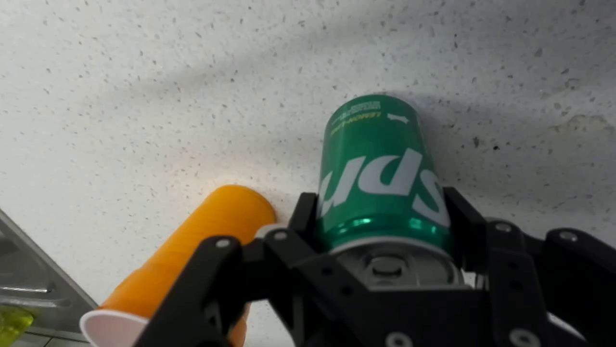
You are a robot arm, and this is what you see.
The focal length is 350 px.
### Depth estimate for the small green can, please. Round it. Don't use digits. If something is missing from the image, reply "null".
six inches

### how about the spot at pixel (179, 279), is it farther than 3 inches from the camera
(yes/no)
yes

### Report the depth value at the spot at pixel (553, 123). Round it. Don't use digits.
seven inches

